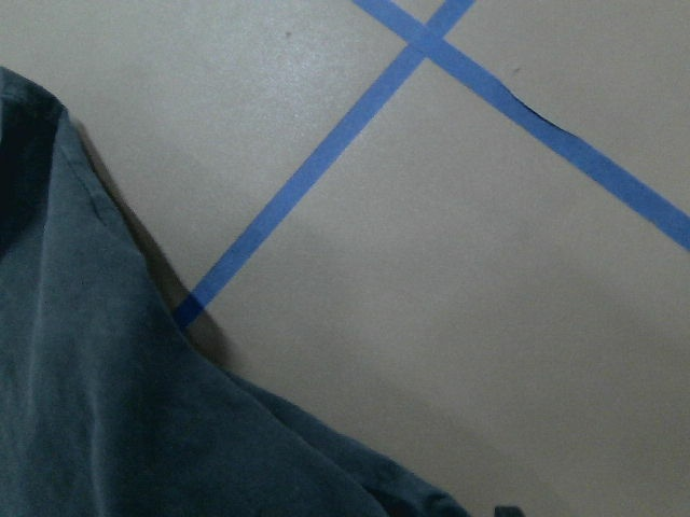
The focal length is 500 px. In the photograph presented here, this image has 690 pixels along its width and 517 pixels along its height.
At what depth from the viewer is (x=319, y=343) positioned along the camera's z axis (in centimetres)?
19.9

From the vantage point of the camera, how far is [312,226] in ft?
0.682

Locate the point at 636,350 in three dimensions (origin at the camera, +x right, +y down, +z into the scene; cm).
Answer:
(10.2, 3.3, 17.5)

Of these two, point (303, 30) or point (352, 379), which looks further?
point (303, 30)

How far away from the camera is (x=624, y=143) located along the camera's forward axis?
0.608 feet

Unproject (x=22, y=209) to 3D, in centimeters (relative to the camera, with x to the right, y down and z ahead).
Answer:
(-14.4, -2.1, 22.0)

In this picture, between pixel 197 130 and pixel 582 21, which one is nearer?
pixel 582 21

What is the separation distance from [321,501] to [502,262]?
0.106 meters

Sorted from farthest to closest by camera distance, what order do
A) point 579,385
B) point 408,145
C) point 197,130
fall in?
point 197,130 > point 408,145 > point 579,385

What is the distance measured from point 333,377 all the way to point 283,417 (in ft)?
0.082

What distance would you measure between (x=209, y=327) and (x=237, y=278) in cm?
2.4

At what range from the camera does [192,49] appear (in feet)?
0.771

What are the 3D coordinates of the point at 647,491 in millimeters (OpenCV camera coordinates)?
(102, 80, 168)

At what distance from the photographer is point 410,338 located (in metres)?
0.192

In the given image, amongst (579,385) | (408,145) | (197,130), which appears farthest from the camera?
(197,130)

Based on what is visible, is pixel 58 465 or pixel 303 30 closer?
pixel 58 465

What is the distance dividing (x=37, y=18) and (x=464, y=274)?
25.5 centimetres

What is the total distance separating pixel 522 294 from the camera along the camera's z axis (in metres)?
0.186

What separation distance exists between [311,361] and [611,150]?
14.0cm

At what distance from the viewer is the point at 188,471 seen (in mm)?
167

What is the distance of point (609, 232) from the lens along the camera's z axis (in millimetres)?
182

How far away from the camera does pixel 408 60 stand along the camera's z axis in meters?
0.209

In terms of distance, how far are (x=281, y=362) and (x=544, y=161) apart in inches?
5.11
